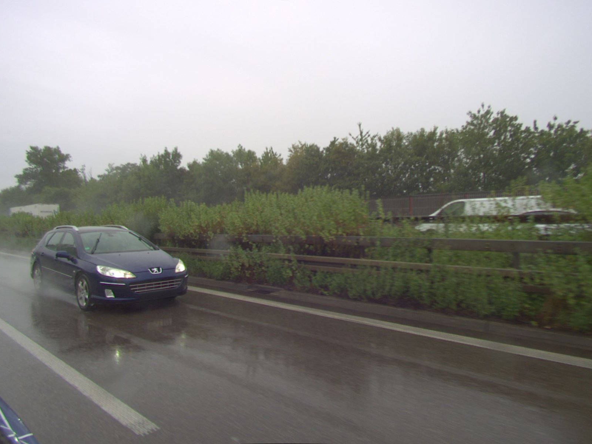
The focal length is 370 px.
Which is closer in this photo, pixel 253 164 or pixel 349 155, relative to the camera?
pixel 349 155

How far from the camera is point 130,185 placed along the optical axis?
59.4m

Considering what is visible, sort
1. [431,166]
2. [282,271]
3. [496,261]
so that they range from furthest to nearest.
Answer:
[431,166]
[282,271]
[496,261]

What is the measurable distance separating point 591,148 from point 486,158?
5700 millimetres

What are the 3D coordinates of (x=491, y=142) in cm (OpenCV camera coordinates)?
(1436, -568, 2744)

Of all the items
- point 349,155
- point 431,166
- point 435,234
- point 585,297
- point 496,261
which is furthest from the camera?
point 349,155

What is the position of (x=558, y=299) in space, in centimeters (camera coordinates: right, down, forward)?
(361, 104, 517)

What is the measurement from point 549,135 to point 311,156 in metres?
19.5

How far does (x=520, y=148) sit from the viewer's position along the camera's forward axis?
2518cm

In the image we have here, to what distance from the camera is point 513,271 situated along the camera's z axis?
545cm

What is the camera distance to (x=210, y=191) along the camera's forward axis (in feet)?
149

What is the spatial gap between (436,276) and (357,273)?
1.43m

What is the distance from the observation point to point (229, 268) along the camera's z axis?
30.9ft

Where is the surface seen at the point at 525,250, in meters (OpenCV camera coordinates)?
(3.38, 0.40, 5.51)

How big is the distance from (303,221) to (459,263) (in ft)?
12.0

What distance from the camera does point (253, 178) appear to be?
1689 inches

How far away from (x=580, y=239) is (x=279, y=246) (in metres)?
5.77

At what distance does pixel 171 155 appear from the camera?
53384mm

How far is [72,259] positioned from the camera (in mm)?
7594

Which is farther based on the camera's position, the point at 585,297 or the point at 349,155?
the point at 349,155

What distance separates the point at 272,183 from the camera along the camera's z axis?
135 feet

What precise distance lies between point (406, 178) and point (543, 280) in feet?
87.2

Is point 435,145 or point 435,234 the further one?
point 435,145
